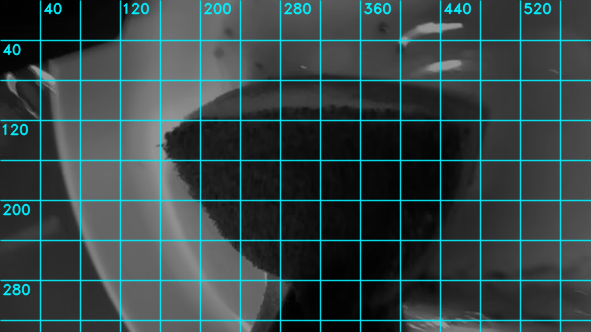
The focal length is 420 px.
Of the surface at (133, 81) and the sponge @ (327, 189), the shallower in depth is the sponge @ (327, 189).
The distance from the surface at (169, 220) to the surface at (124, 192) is 1.4 centimetres.
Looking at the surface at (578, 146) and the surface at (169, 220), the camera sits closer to the surface at (578, 146).
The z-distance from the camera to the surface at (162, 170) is 11.6 centimetres.
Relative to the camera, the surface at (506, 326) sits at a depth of 8.8 centimetres.
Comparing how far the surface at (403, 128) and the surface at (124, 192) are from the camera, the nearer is the surface at (403, 128).
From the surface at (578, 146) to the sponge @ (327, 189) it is 4.9 centimetres.
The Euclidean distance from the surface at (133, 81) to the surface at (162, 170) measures 2.5 centimetres.
